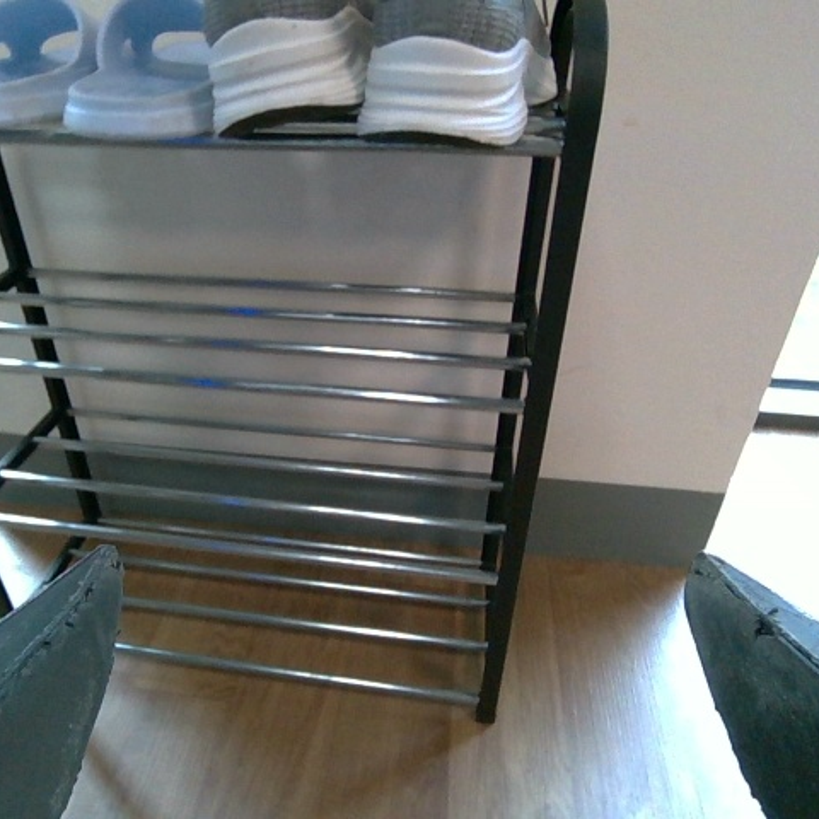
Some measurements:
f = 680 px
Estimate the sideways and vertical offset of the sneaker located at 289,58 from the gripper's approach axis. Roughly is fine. You'd move 4cm to the left and 5cm up.
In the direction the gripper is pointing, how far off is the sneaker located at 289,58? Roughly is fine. Roughly 34cm ahead of the tips.
